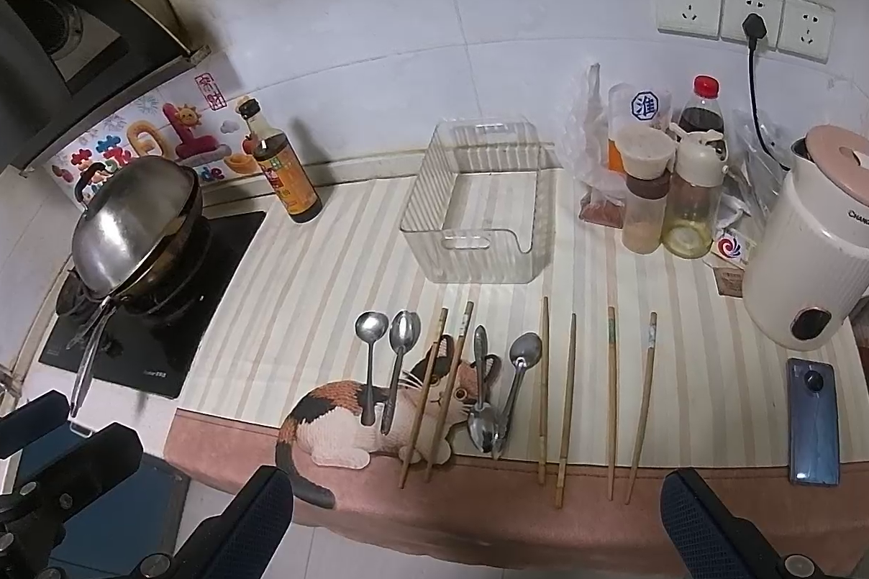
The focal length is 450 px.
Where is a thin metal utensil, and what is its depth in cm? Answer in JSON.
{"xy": [405, 326], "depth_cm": 55.7}
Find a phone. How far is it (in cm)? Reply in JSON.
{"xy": [812, 405], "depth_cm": 40.8}
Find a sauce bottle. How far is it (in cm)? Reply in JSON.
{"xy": [273, 152], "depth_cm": 60.7}
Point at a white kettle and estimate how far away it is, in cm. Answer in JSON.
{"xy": [824, 252], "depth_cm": 33.0}
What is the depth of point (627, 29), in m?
0.456
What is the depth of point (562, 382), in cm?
49.8
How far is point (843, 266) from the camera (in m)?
0.323
